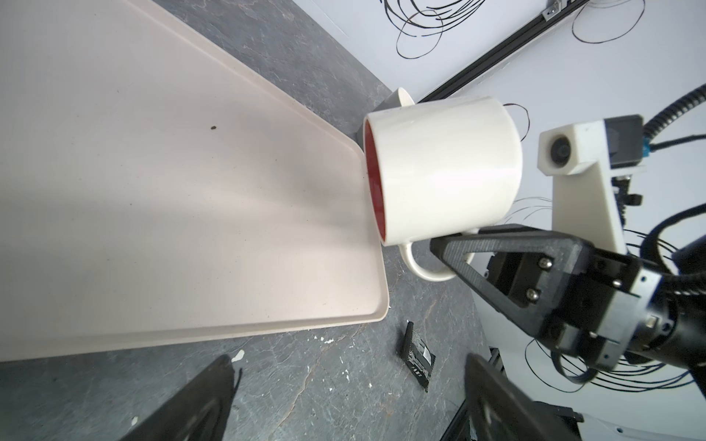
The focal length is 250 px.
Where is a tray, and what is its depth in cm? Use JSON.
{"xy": [153, 191], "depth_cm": 18.5}
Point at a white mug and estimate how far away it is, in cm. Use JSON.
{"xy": [443, 172], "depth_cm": 13.6}
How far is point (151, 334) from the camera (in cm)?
15.9
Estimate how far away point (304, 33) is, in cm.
43.9
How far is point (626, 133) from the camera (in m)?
0.157
